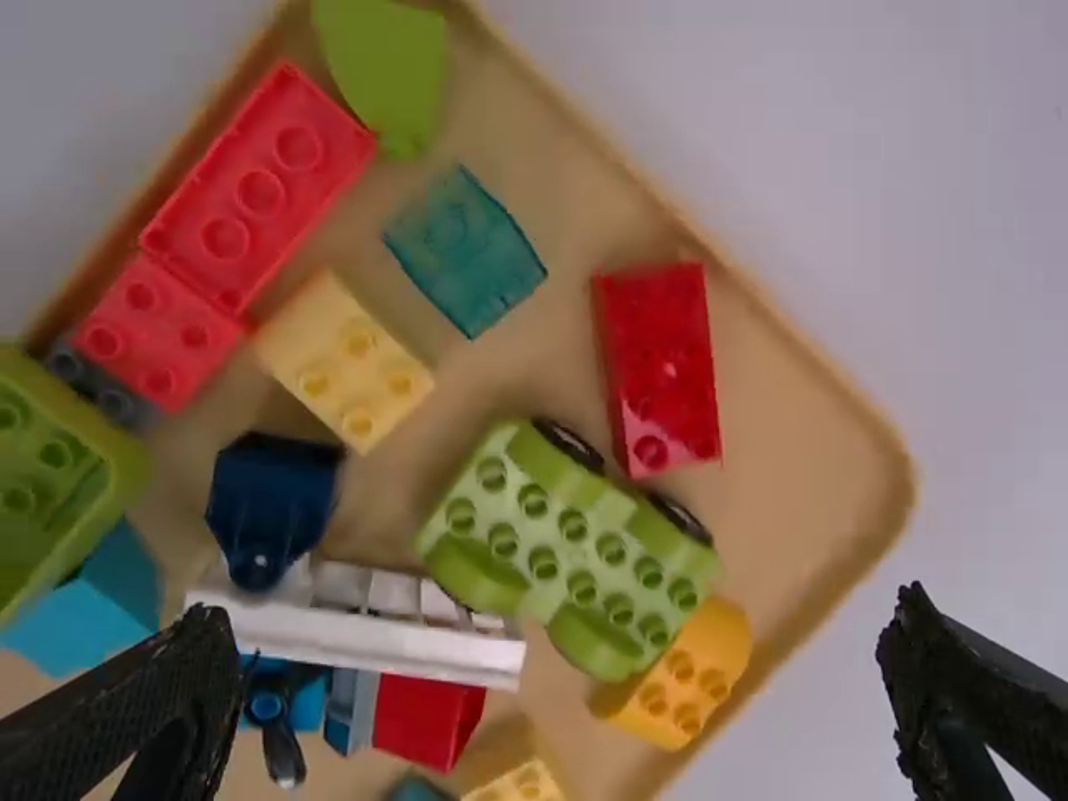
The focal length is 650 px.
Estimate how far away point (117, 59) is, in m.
0.180
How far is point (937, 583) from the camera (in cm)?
27.0
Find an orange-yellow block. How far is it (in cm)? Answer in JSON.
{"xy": [683, 676], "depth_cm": 23.3}
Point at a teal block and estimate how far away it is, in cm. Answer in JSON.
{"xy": [464, 251], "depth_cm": 18.8}
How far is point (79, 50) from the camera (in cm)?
17.8
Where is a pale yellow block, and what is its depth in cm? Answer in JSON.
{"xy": [346, 361], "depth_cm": 18.8}
